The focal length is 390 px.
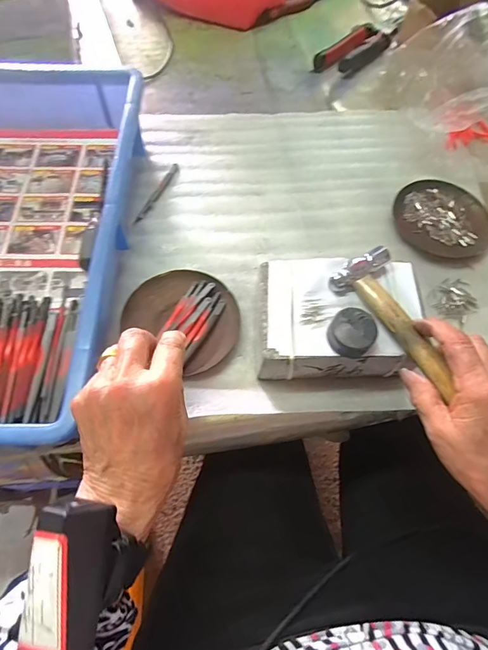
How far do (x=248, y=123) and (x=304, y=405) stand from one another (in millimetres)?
400

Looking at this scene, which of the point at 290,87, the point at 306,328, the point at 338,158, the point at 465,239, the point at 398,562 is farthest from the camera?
the point at 290,87

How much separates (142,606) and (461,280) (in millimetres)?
465

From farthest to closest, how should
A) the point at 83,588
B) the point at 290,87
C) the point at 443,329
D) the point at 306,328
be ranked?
the point at 290,87, the point at 306,328, the point at 443,329, the point at 83,588

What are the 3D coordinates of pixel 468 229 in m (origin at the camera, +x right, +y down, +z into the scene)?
(0.266, -0.113, 0.458)

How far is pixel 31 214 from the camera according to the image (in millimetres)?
448

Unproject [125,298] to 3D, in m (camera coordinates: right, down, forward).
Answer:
(-0.119, -0.027, 0.390)

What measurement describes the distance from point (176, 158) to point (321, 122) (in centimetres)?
20.8

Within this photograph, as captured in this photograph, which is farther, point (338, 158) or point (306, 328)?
point (338, 158)

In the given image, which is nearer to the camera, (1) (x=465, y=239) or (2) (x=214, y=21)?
(1) (x=465, y=239)

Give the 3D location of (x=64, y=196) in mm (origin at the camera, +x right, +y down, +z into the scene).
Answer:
(-214, -154, 462)

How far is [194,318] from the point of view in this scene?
378 mm

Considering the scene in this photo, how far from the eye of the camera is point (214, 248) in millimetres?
436

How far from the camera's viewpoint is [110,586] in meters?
0.199

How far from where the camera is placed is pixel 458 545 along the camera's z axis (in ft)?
1.153

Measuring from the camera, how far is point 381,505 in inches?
15.75

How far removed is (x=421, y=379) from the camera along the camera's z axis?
1.001 ft

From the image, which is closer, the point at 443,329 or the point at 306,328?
the point at 443,329

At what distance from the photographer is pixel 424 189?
0.486m

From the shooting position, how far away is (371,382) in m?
0.379

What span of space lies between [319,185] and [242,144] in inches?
4.75

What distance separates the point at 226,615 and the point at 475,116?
0.616m

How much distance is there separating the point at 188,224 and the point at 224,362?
0.587 ft
